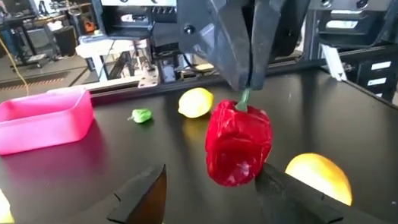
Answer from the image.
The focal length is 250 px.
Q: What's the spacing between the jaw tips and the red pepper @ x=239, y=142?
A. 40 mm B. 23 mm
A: B.
